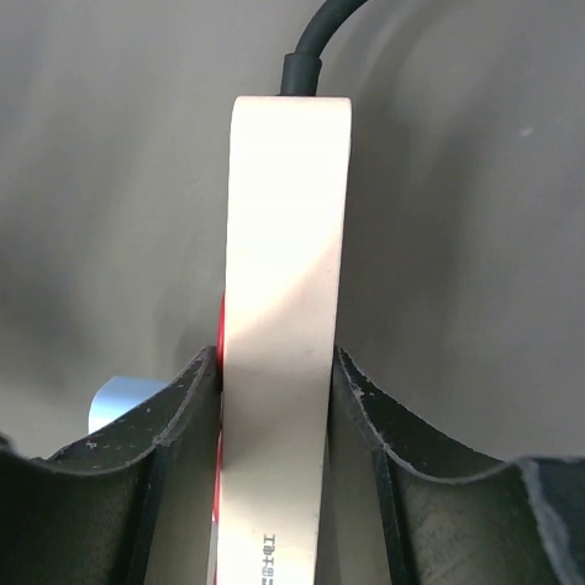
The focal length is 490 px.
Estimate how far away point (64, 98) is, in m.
0.20
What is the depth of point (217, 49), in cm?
16.5
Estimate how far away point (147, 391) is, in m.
0.16
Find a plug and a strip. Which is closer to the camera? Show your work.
Plug: pixel (119, 401), depth ≈ 15.3 cm
Strip: pixel (282, 263), depth ≈ 11.7 cm
Compare the depths: 11.7 < 15.3
Answer: strip
